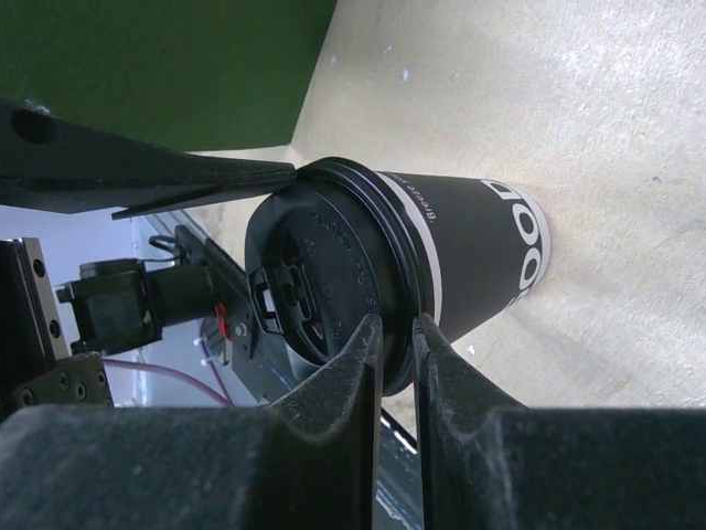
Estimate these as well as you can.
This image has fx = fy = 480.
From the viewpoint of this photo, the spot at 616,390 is 8.3 inches away.
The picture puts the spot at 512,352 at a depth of 10.0 inches.
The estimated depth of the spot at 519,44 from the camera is 8.6 inches.
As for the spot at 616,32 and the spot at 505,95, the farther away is the spot at 505,95.
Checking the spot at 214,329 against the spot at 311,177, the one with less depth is the spot at 311,177.
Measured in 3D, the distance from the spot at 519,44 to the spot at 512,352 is 6.1 inches.
